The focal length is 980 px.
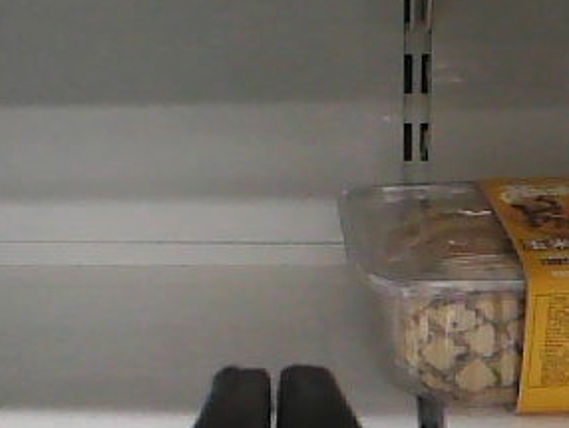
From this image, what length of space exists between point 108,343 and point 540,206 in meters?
0.284

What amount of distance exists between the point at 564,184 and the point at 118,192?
1.057 feet

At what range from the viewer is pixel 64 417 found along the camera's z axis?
0.556 meters

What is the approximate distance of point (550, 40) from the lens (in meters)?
0.655

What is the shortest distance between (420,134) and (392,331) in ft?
0.666

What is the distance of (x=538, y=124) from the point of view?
67.6 cm

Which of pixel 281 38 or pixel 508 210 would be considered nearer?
pixel 508 210

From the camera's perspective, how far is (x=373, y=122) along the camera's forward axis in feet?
2.262

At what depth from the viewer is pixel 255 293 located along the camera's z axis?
69.3 cm

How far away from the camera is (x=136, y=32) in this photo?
2.249 feet

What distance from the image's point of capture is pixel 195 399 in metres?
0.569

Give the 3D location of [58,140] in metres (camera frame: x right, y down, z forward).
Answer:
(-0.166, -0.054, 0.721)

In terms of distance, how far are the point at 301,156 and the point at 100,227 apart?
0.540 ft

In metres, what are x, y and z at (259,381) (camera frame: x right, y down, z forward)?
(-0.003, 0.020, 0.116)

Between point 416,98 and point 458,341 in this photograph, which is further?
point 416,98

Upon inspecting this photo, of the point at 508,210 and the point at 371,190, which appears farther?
the point at 371,190

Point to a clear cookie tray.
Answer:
(566, 289)

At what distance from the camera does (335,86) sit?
683 mm
